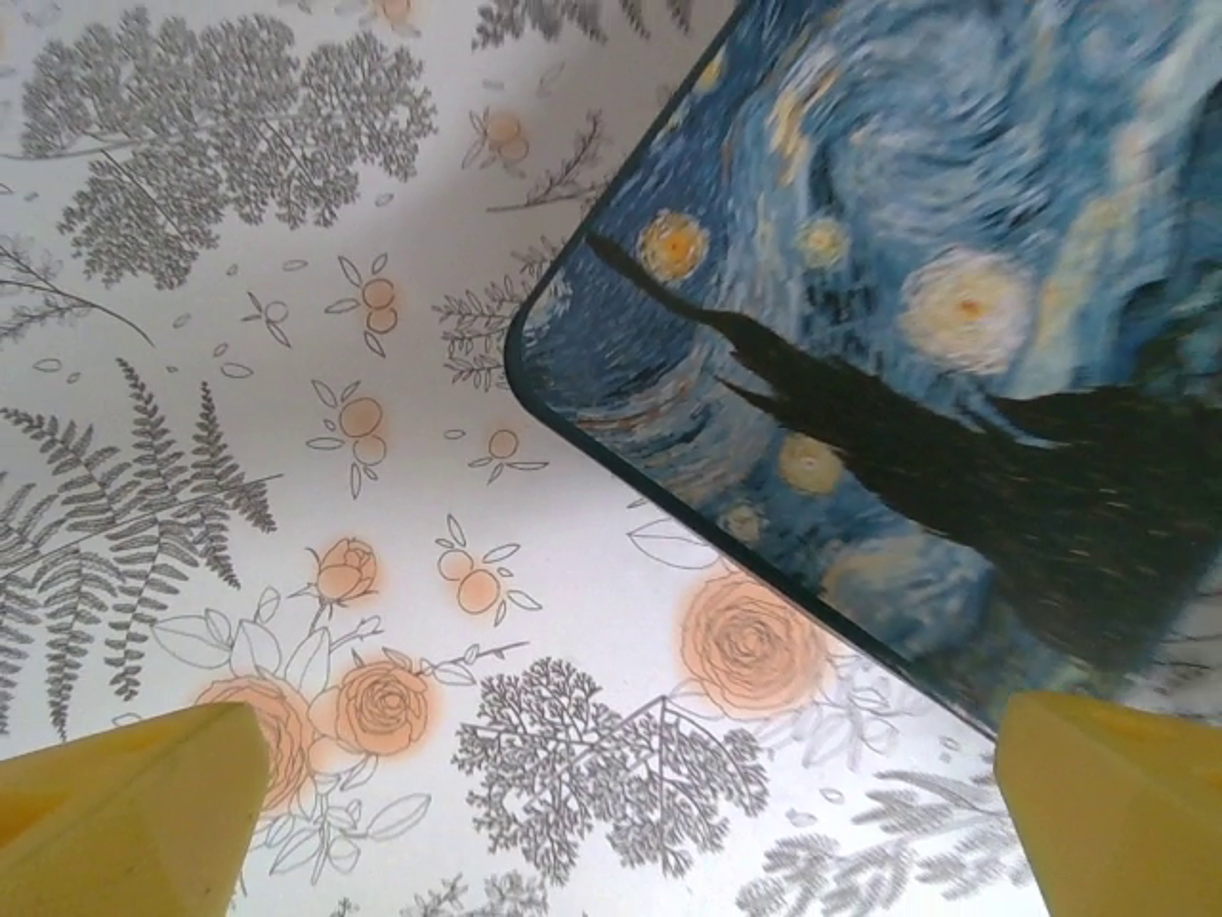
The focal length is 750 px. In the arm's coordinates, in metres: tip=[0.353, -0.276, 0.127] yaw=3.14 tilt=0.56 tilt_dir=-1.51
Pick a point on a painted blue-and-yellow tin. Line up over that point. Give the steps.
Painted blue-and-yellow tin: at (917, 325)
Going straight down, the gripper lands at: (647, 628)
Error right in the image: about 0.051 m
Error up in the image: about 0.062 m
Image right, in the arm's axes = (cos(yaw), sin(yaw)) = (cos(3.14), sin(3.14)) = (-1.000, 0.002)
Image up, in the arm's axes = (-sin(yaw), cos(yaw)) = (-0.002, -1.000)
Move = error right * image right + error up * image up = 0.051 * (-1.000, 0.002) + 0.062 * (-0.002, -1.000) = (-0.051, -0.062) m
Goal = tip + move = (0.353, -0.276) + (-0.051, -0.062) = (0.302, -0.338) m
Distance to move = sqrt((-0.051)^2 + (-0.062)^2) = 0.080 m
Lined up to begin with (within 0.02 m)? 0.080 >= 0.02, so no
